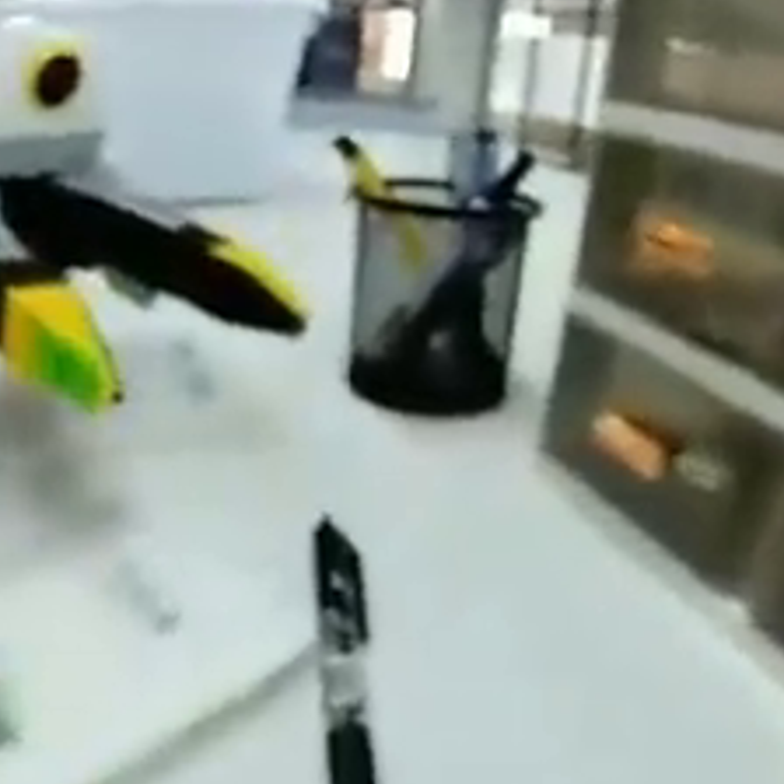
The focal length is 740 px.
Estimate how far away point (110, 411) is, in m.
0.308
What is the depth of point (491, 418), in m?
0.340
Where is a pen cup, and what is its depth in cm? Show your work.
Location: (439, 292)
Endpoints: (354, 294), (515, 301)
Size in the image = sqrt((515 - 354)^2 + (301 - 294)^2) = 161 px
Real size: about 7.3 cm
Depth = focal length * real size / size in the image = 740 * 7.3 / 161 = 33.6 cm
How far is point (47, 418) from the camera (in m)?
0.299
